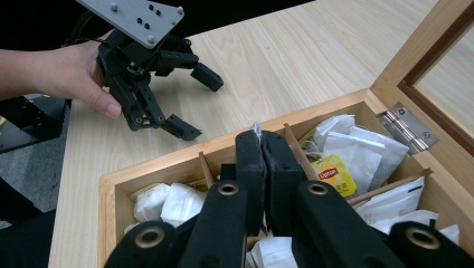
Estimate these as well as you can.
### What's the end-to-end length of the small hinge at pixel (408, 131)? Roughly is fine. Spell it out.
Four centimetres.

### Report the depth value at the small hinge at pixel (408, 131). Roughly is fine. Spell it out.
Eighteen centimetres.

